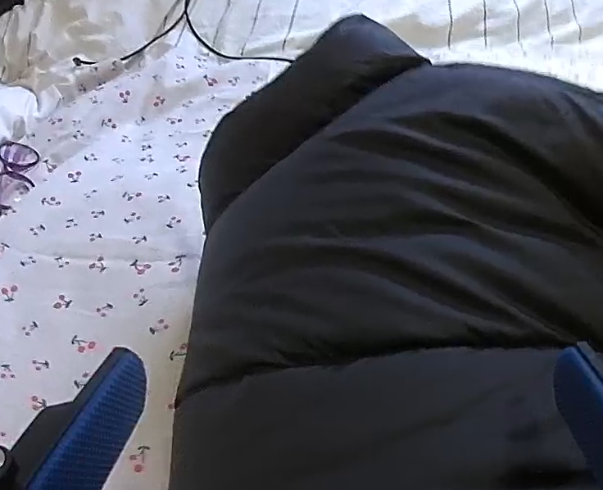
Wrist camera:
Distance of the cherry-print bedsheet at 35,319 from camera < 200 millimetres?
No
I want to know how far the point at 224,459 is from the camera. Measure in millimeters. Leave out the unit.
153
Work out how far the point at 568,238 is from the camera's viewpoint. Measure in millimeters. Leave out the unit.
174
Along the viewing direction, how far away is the point at 471,469? Measure in millimeters. Leave out the unit.
126
What distance is the point at 370,118 from the camera at? Measure in millimeters. Leave out the unit.
216
